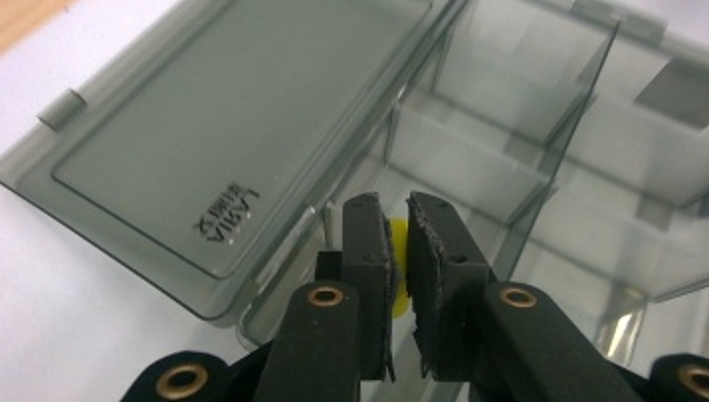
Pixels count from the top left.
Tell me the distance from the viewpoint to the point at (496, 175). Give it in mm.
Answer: ~165 millimetres
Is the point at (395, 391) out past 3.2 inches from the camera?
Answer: Yes
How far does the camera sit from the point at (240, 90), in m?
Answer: ~0.217 metres
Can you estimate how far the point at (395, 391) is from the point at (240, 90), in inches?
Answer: ~6.2 inches
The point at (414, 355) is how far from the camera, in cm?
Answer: ~16.3 centimetres
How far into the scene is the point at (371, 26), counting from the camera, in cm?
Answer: ~23.7 centimetres
